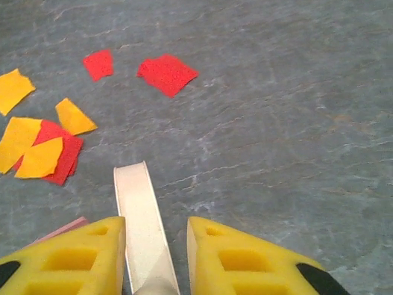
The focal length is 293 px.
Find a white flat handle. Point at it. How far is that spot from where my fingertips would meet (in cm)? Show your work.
Where the fingertips would meet: pixel (158, 230), depth: about 9.3 cm
White flat handle: pixel (136, 197), depth: about 16.8 cm
Ahead = object depth - fingertip depth = 16.8 - 9.3 = 7.5 cm
Right of the fingertips: about -1.3 cm
Down from the fingertips: about 0.9 cm
Total distance = sqrt(ahead^2 + right^2 + down^2) = sqrt(7.5^2 + (-1.3)^2 + 0.9^2) = 7.7 cm
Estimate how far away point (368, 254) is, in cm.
25.3
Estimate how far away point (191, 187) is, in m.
0.301
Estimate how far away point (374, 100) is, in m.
0.329
